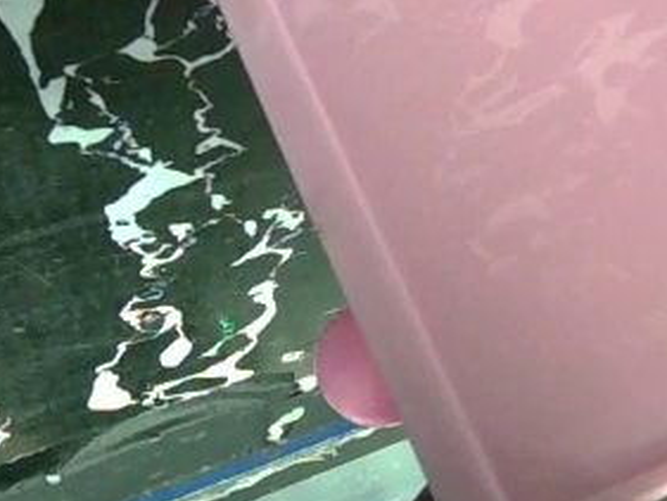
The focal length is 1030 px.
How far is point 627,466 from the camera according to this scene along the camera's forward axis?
7.1 cm

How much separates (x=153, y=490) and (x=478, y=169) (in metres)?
0.28

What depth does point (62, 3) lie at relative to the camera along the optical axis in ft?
0.38

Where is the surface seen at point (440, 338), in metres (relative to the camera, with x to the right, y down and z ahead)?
(0.008, 0.007, 0.077)

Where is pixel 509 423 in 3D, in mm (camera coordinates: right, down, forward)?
(13, 13, 74)

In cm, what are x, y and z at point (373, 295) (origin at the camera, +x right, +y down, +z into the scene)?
(0.3, 0.3, 7.9)

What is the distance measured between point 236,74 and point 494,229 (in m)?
0.07

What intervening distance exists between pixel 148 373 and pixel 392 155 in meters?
0.16

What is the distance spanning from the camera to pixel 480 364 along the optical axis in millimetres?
76

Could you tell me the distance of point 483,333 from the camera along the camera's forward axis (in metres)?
0.08

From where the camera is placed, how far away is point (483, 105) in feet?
0.27

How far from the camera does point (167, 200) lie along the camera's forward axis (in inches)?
6.41

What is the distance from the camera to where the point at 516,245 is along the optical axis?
0.08 m

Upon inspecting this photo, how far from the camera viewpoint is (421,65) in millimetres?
84

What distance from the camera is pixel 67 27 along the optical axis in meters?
0.12

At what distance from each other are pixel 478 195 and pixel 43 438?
18.2 centimetres

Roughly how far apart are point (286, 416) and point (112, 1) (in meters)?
0.22

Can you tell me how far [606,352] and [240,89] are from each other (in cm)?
8.2
